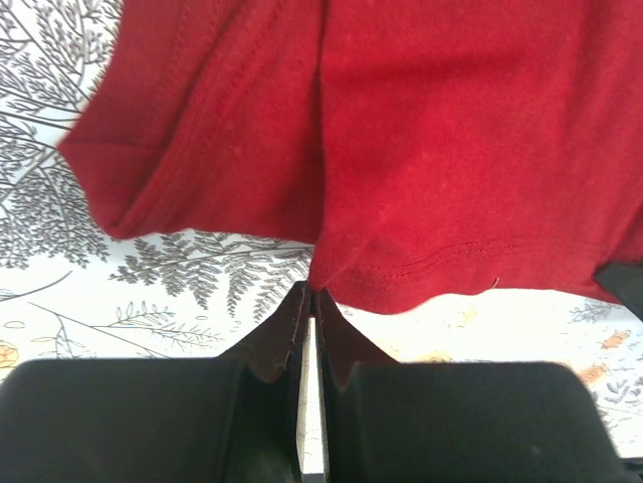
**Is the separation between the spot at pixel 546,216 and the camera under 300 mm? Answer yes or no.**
Yes

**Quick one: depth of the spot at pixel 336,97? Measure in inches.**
Looks like 5.1 in.

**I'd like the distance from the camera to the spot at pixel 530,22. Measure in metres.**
The camera is 0.128 m from the spot at pixel 530,22.

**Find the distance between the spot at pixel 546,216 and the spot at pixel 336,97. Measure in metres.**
About 0.115 m apart.

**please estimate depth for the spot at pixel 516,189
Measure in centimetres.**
It's about 16.5 cm away.

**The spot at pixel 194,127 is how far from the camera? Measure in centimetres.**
Roughly 11.9 cm.

